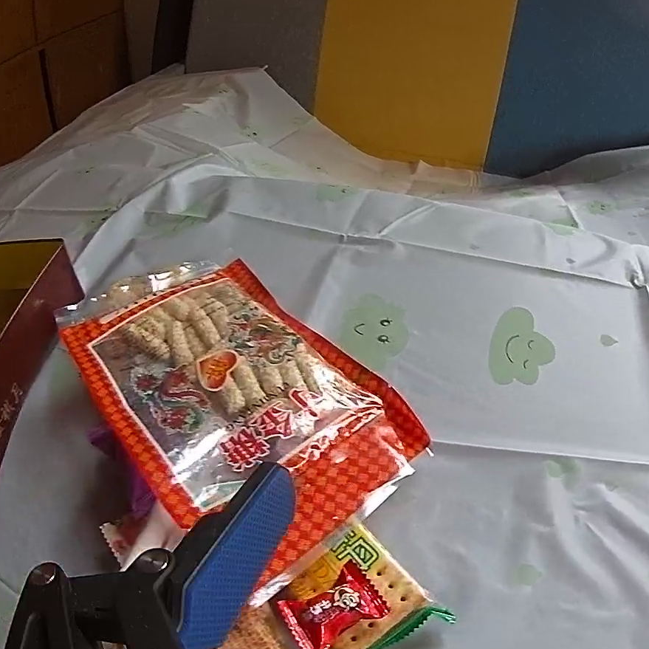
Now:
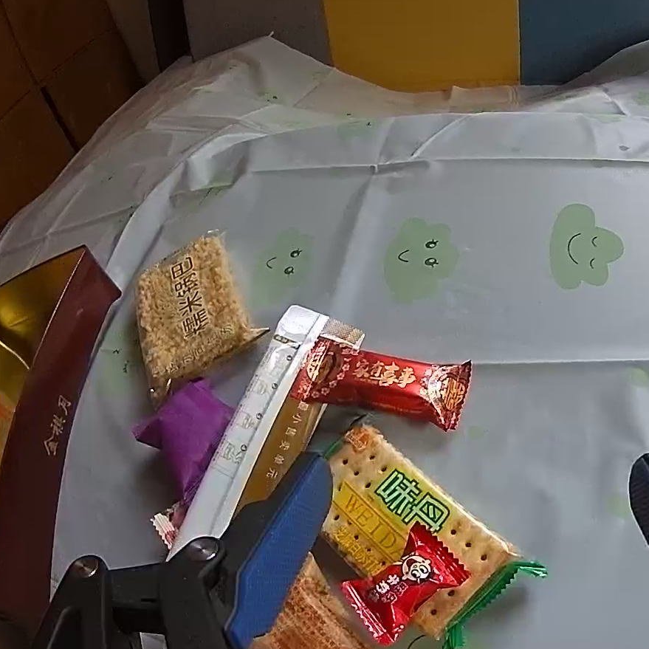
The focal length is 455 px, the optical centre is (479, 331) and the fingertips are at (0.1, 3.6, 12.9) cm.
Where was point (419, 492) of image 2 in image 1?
[354, 535]
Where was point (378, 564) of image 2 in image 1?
[310, 590]
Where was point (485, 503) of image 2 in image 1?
[408, 554]
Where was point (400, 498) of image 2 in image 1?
[336, 537]
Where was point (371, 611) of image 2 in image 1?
[302, 629]
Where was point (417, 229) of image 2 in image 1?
[374, 306]
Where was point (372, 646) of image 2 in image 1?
out of view
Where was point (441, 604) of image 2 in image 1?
[362, 633]
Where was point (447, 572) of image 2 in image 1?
[372, 605]
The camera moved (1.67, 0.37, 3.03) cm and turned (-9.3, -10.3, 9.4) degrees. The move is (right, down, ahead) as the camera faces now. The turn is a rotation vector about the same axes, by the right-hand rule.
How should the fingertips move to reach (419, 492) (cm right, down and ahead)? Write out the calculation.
In image 1: (354, 535)
Lens distortion: too large to triangulate
Depth by eye ≈ 17.3 cm
Right of the camera ≈ -2.4 cm
Down from the camera ≈ 6.5 cm
Offset = (right, down, depth) − fingertips = (-2.4, 6.5, 17.3) − (0.1, 3.6, 12.9) = (-2.5, 2.9, 4.4) cm
Between the fingers? no
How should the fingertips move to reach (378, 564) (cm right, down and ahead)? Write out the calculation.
In image 1: (310, 590)
Lens distortion: too large to triangulate
Depth by eye ≈ 15.6 cm
Right of the camera ≈ -3.9 cm
Down from the camera ≈ 9.0 cm
Offset = (right, down, depth) − fingertips = (-3.9, 9.0, 15.6) − (0.1, 3.6, 12.9) = (-4.0, 5.4, 2.7) cm
Between the fingers? no
